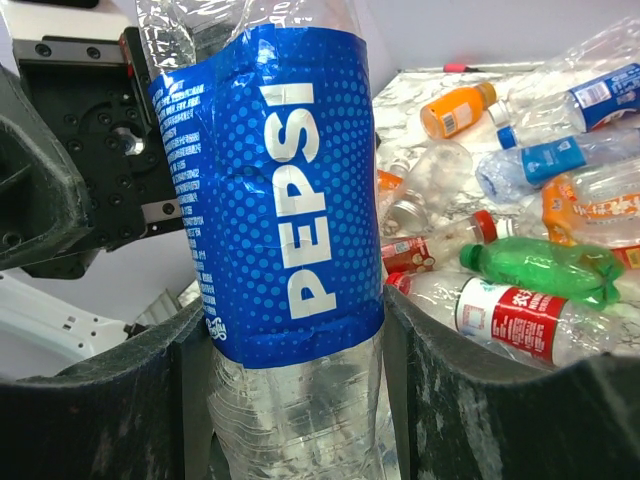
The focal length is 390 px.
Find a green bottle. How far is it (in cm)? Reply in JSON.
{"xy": [581, 272], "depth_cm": 34.6}
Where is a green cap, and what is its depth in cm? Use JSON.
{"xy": [470, 254], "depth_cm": 45.8}
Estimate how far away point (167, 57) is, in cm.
10.1
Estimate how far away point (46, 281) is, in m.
0.69
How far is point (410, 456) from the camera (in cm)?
9.4
